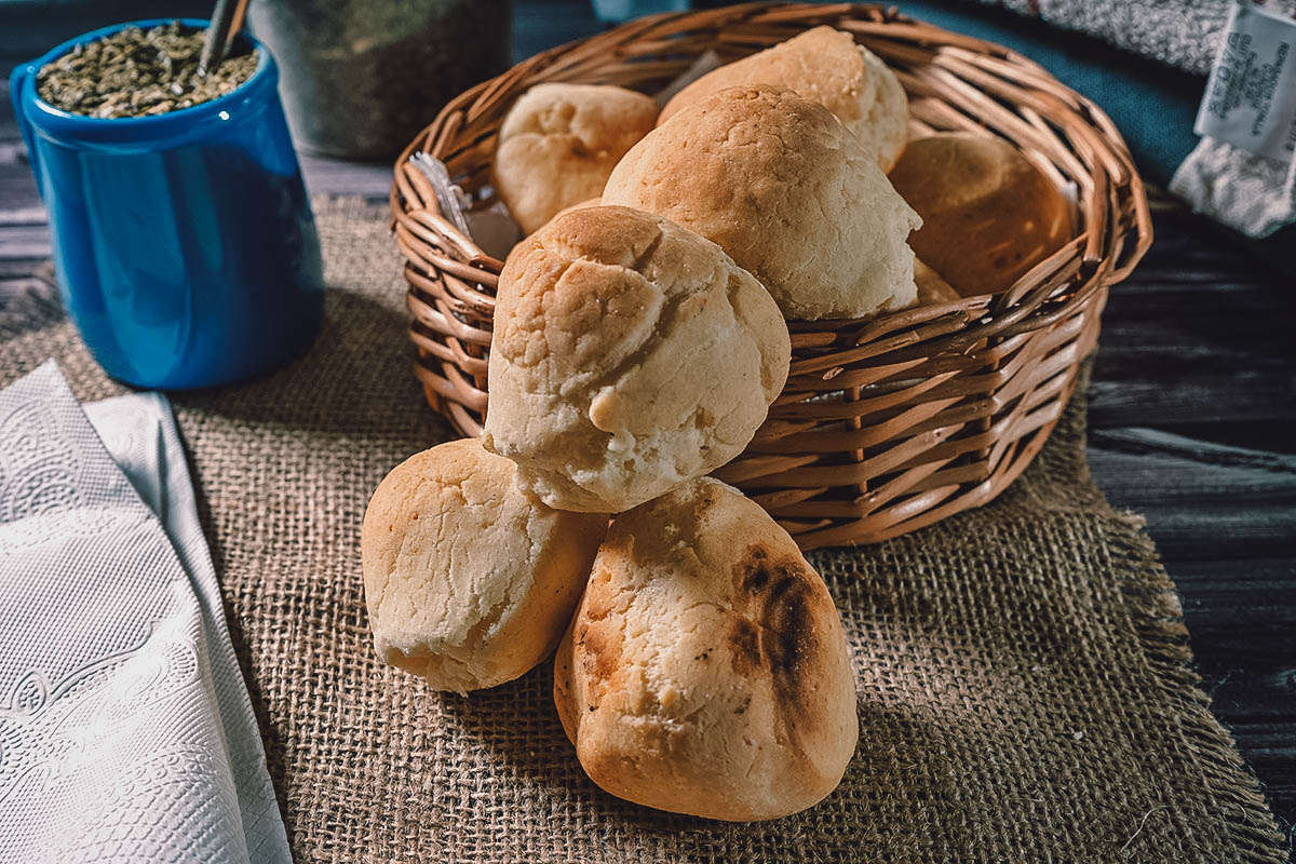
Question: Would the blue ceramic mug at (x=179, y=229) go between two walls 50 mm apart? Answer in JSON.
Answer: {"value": false}

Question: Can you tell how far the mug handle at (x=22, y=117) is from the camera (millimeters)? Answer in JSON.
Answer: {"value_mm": 402}

